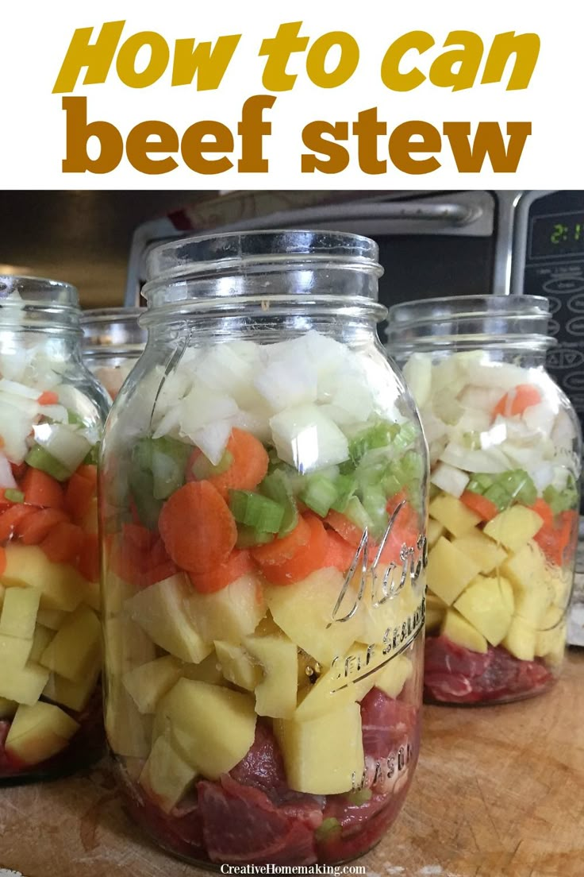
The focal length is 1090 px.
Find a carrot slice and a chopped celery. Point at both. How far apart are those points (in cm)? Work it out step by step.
Carrot slice: at (197, 527), depth ≈ 29.0 cm
Chopped celery: at (282, 498), depth ≈ 28.8 cm
Offset across the image ≈ 2.4 cm
Depth offset = 29.0 - 28.8 = 0.2 cm
Distance = √(offset across the image² + depth offset²) = √(2.4² + 0.2²) = 2.4 cm
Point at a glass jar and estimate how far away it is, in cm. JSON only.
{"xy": [263, 556], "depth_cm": 28.7}
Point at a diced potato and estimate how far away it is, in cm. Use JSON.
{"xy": [208, 725], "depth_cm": 29.2}
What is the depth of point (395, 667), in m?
0.321
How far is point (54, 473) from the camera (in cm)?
34.4
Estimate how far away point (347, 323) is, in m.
0.322
